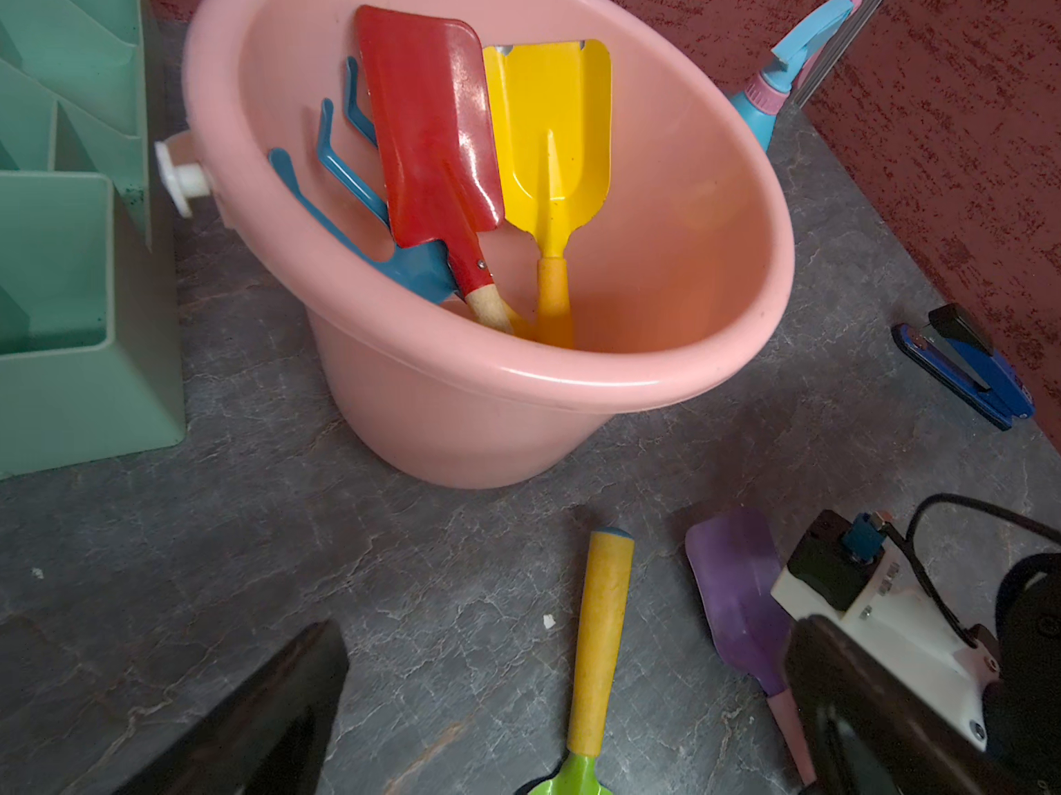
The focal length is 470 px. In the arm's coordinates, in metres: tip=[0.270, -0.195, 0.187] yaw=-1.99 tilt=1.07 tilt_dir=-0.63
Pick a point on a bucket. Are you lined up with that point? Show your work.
Bucket: at (690, 257)
Going straight down, the gripper lands at: (444, 670)
Error right in the image ≈ 0.075 m
Error up in the image ≈ 0.158 m
Image right, in the arm's axes = (cos(yaw), sin(yaw)) = (cos(-1.99), sin(-1.99)) = (-0.407, -0.913)
Image up, in the arm's axes = (-sin(yaw), cos(yaw)) = (0.913, -0.407)
Move = error right · image right + error up · image up = 0.075 · (-0.407, -0.913) + 0.158 · (0.913, -0.407) = (0.114, -0.133) m
Goal = tip + move = (0.270, -0.195) + (0.114, -0.133) = (0.384, -0.328) m
Length of the move = √(0.114² + (-0.133)²) = 0.175 m
Lined up (within 0.02 m)? 0.175 ≥ 0.02, so no
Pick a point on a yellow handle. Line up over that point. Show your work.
Yellow handle: at (611, 543)
Going straight down, the gripper lands at: (444, 670)
Error right in the image ≈ 0.078 m
Error up in the image ≈ 0.057 m
Image right, in the arm's axes = (cos(yaw), sin(yaw)) = (cos(-1.99), sin(-1.99)) = (-0.407, -0.913)
Image up, in the arm's axes = (-sin(yaw), cos(yaw)) = (0.913, -0.407)
Move = error right · image right + error up · image up = 0.078 · (-0.407, -0.913) + 0.057 · (0.913, -0.407) = (0.020, -0.094) m
Goal = tip + move = (0.270, -0.195) + (0.020, -0.094) = (0.290, -0.289) m
Length of the move = √(0.020² + (-0.094)²) = 0.096 m
Lined up before moving (within 0.02 m)? 0.096 ≥ 0.02, so no
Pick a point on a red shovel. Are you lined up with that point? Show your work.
Red shovel: at (422, 56)
Going straight down, the gripper lands at: (444, 670)
Error right in the image ≈ -0.062 m
Error up in the image ≈ 0.219 m
Image right, in the arm's axes = (cos(yaw), sin(yaw)) = (cos(-1.99), sin(-1.99)) = (-0.407, -0.913)
Image up, in the arm's axes = (-sin(yaw), cos(yaw)) = (0.913, -0.407)
Move = error right · image right + error up · image up = -0.062 · (-0.407, -0.913) + 0.219 · (0.913, -0.407) = (0.225, -0.033) m
Goal = tip + move = (0.270, -0.195) + (0.225, -0.033) = (0.495, -0.228) m
Length of the move = √(0.225² + (-0.033)²) = 0.227 m
Lined up (within 0.02 m)? 0.227 ≥ 0.02, so no
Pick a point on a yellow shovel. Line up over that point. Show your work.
Yellow shovel: at (551, 102)
Going straight down, the gripper lands at: (444, 670)
Error right in the image ≈ 0.002 m
Error up in the image ≈ 0.239 m
Image right, in the arm's axes = (cos(yaw), sin(yaw)) = (cos(-1.99), sin(-1.99)) = (-0.407, -0.913)
Image up, in the arm's axes = (-sin(yaw), cos(yaw)) = (0.913, -0.407)
Move = error right · image right + error up · image up = 0.002 · (-0.407, -0.913) + 0.239 · (0.913, -0.407) = (0.217, -0.099) m
Goal = tip + move = (0.270, -0.195) + (0.217, -0.099) = (0.487, -0.294) m
Length of the move = √(0.217² + (-0.099)²) = 0.239 m
Lined up before moving (within 0.02 m)? 0.239 ≥ 0.02, so no
